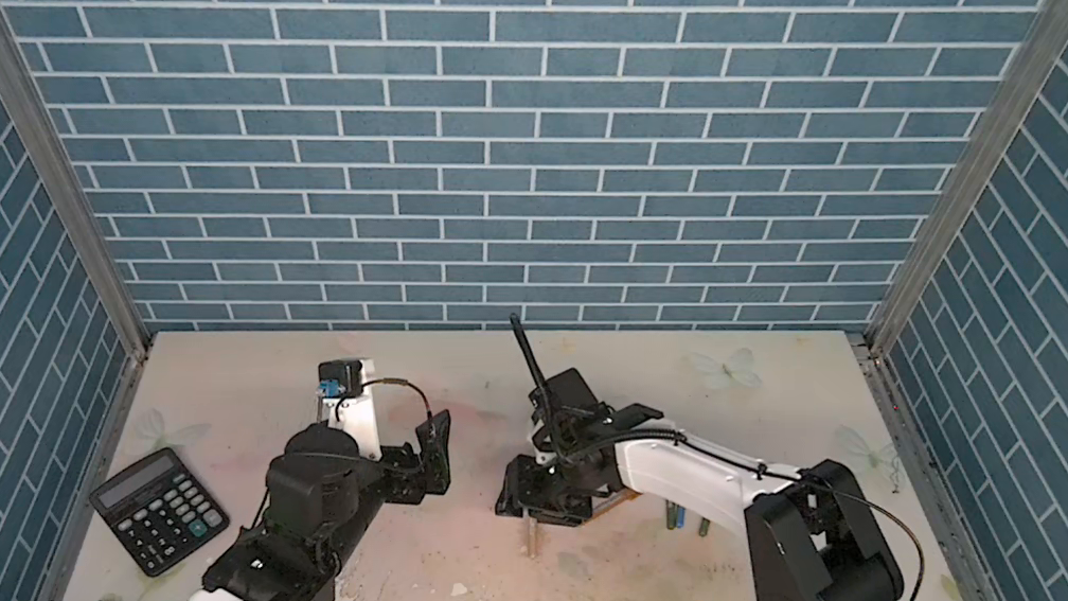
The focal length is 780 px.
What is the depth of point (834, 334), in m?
1.262
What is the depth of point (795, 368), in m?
1.228
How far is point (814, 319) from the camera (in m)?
1.261
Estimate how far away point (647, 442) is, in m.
0.717
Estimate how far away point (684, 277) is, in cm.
118.0
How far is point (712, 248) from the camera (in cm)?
114.5
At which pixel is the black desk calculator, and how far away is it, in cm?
(164, 517), 100.4 cm
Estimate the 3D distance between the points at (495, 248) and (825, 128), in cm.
46.1
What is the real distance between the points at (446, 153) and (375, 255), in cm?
20.7
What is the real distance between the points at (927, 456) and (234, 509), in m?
1.001
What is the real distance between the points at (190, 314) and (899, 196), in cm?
106.0
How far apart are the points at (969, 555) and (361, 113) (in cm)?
99.3
